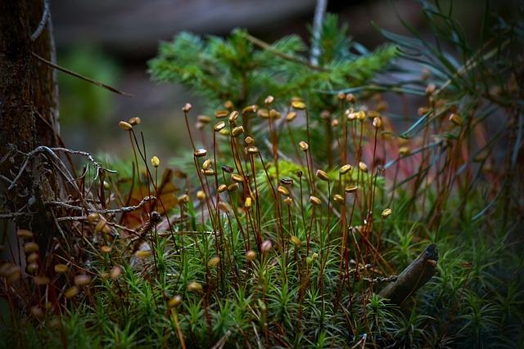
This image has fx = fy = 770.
Q: To grasp the wood stick seen at (413, 276), what opening width is needed? Give it in millimeters. Answer in JSON.
A: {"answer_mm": 11}
